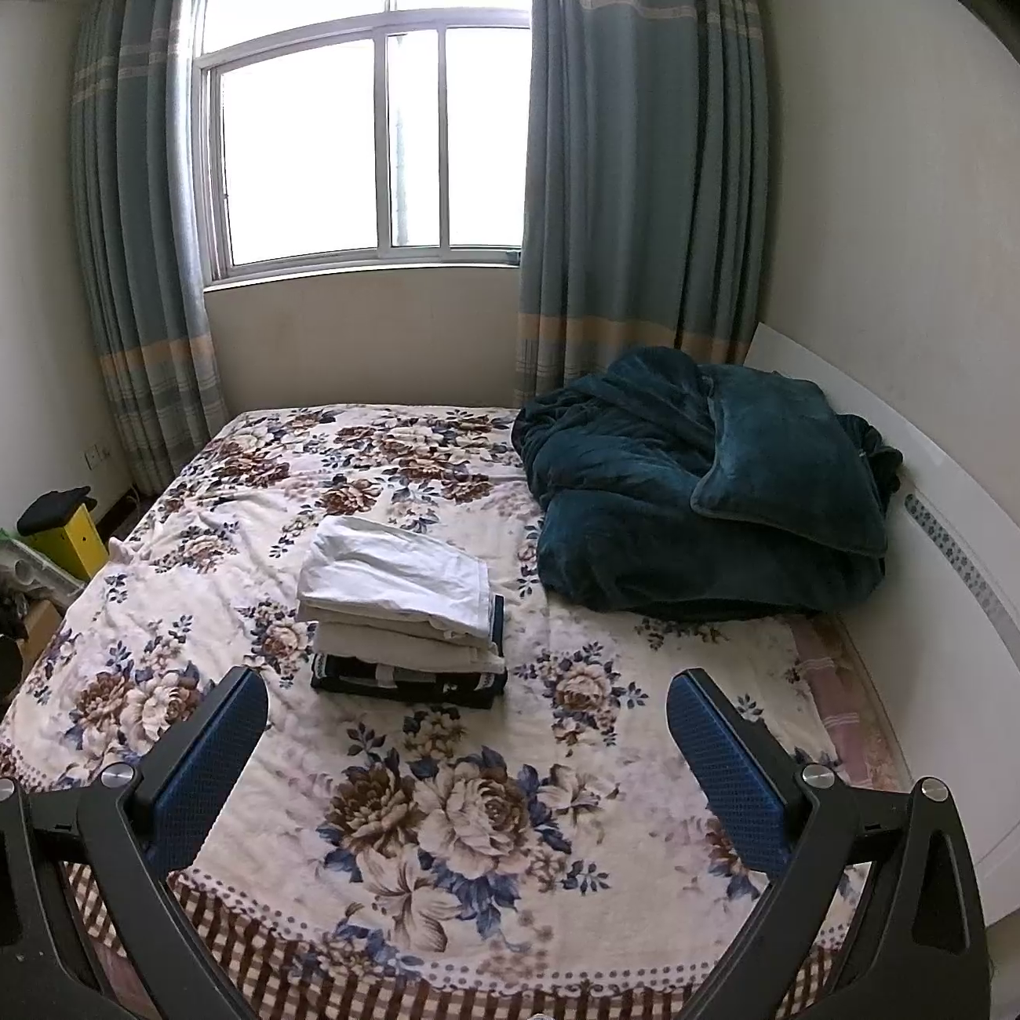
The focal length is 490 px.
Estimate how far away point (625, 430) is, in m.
1.11
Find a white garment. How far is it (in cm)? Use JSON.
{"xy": [362, 568], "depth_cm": 82.3}
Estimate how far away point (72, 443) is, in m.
2.18
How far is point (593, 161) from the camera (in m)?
1.50
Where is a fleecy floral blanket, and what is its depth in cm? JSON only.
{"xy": [537, 855], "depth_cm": 56.6}
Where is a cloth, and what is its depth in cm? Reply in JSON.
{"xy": [597, 164], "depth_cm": 151.7}
